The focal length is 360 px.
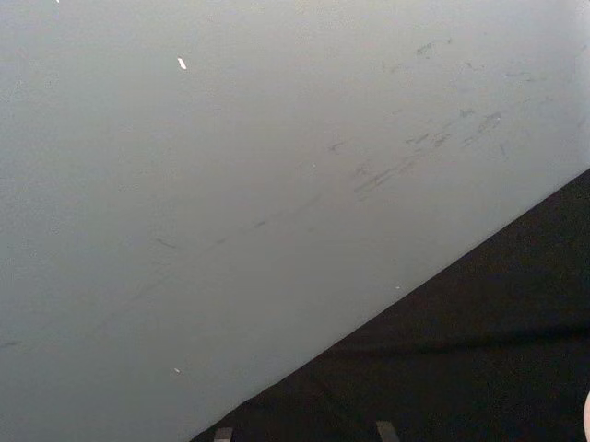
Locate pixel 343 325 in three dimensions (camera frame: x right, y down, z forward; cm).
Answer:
(5.5, 12.8, 42.2)

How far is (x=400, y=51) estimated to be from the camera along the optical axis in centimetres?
42.0

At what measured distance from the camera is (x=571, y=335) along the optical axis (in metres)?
0.289

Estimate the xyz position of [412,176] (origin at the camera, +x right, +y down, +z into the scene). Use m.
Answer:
(0.140, -0.048, 0.439)

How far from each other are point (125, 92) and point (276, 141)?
148mm

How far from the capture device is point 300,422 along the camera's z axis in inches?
12.53

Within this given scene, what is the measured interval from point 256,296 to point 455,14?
41.4 cm

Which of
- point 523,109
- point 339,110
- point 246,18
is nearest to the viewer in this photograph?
point 246,18

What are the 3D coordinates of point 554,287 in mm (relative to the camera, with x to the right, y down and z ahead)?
(233, 65, 325)

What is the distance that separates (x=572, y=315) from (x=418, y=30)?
33.8cm

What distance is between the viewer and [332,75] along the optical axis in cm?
39.5

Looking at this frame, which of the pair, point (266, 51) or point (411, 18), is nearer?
point (266, 51)

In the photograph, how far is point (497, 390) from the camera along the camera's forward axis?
262 millimetres

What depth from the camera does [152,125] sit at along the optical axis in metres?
0.339

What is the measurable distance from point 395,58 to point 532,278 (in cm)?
27.7

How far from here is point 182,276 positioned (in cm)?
35.9

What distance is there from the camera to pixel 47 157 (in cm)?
31.2

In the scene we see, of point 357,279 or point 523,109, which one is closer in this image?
point 357,279

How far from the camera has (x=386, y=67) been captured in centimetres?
41.6

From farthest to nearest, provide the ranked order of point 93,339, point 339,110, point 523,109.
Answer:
point 523,109 → point 339,110 → point 93,339

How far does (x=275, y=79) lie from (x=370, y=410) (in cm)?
32.0

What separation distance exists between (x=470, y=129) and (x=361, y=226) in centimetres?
19.7

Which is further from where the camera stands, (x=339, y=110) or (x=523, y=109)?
(x=523, y=109)
